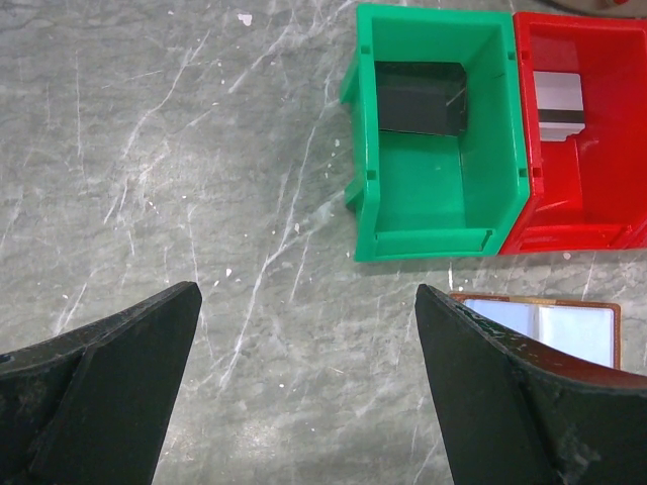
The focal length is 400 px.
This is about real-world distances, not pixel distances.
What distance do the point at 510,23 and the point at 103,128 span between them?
32.7cm

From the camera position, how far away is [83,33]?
325mm

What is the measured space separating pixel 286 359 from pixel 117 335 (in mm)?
245

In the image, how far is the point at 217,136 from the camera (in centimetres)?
33.3

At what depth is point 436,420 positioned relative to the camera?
337 millimetres

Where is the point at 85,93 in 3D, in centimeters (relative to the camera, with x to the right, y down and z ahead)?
(-19.4, -12.4, 32.1)

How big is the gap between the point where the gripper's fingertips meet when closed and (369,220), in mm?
140

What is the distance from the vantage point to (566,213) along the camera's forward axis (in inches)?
14.56

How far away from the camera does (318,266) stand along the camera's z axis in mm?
335

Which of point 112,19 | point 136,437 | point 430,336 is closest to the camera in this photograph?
point 136,437

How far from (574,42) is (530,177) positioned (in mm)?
133

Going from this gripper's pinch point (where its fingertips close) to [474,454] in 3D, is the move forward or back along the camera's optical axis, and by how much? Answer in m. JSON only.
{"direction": "back", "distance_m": 0.056}

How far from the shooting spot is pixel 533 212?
292 millimetres

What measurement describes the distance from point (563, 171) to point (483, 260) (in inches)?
4.76

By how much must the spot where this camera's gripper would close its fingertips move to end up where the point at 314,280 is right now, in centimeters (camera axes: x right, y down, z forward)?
(-0.8, 1.1, 18.4)

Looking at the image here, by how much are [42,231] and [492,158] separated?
359mm

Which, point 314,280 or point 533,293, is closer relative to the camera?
point 314,280

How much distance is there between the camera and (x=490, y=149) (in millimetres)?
313

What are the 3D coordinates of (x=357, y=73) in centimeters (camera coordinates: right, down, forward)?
(2.6, -12.8, 29.3)

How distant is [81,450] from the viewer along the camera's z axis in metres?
0.08

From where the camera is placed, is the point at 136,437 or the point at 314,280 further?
the point at 314,280

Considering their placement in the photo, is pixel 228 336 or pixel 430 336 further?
pixel 228 336

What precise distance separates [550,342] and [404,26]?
288 millimetres

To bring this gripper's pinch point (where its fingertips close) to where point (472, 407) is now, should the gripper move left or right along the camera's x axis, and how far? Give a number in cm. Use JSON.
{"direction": "right", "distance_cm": 3.5}

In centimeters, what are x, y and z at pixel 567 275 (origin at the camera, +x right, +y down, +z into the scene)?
(22.8, 2.8, 36.5)

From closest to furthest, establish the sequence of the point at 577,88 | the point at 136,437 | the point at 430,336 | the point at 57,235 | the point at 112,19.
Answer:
the point at 136,437 < the point at 430,336 < the point at 57,235 < the point at 112,19 < the point at 577,88

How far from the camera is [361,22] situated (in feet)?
0.90
